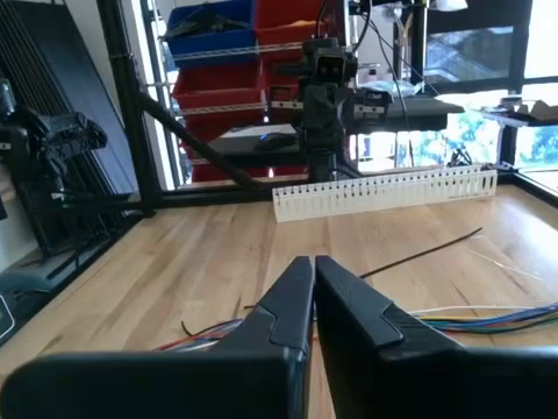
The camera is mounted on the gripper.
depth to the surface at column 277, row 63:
179.1 cm
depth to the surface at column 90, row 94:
212.3 cm
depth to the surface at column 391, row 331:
6.3 cm
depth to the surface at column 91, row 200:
72.8 cm
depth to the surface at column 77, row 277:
52.0 cm
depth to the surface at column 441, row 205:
62.5 cm
